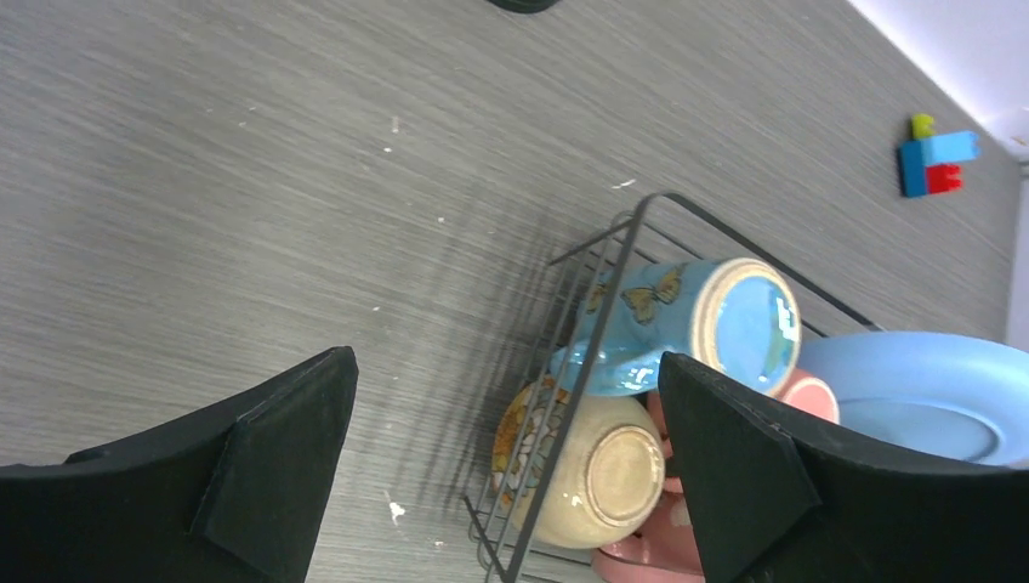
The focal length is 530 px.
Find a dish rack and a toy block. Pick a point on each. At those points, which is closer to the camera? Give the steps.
Dish rack: pixel (626, 245), depth ≈ 27.7 cm
Toy block: pixel (951, 148), depth ≈ 57.9 cm
Comparison: 27.7 < 57.9
Answer: dish rack
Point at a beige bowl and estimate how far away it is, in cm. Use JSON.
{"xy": [609, 474], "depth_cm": 30.2}
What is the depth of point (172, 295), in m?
0.28
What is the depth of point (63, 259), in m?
0.26
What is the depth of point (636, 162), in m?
0.43
